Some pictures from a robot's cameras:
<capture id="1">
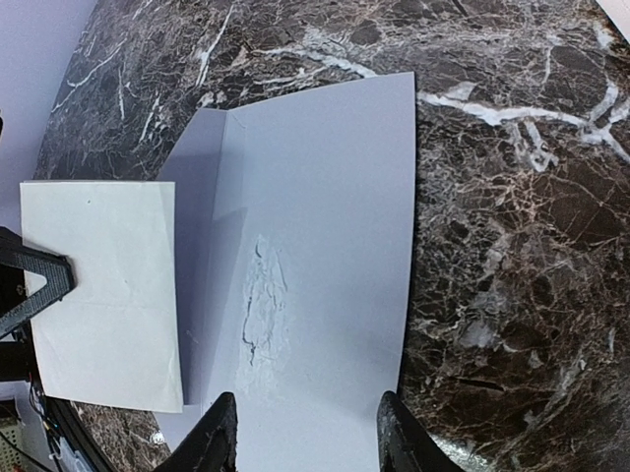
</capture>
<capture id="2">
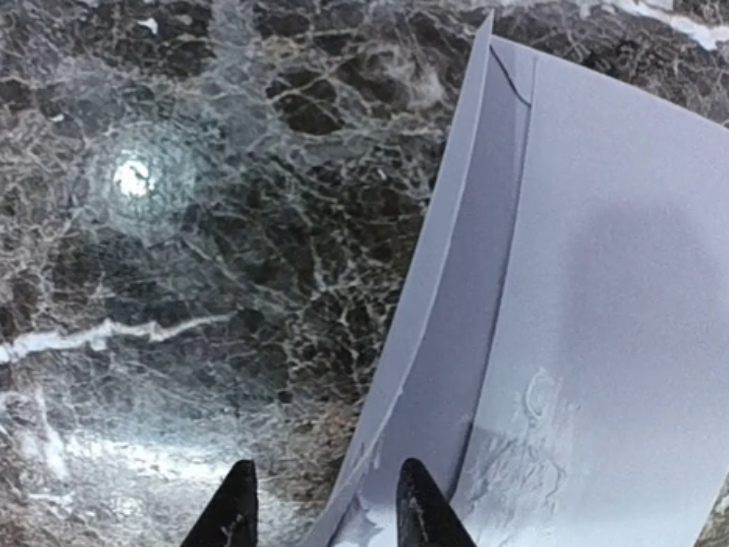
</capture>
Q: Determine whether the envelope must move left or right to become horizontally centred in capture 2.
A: left
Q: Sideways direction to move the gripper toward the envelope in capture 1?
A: left
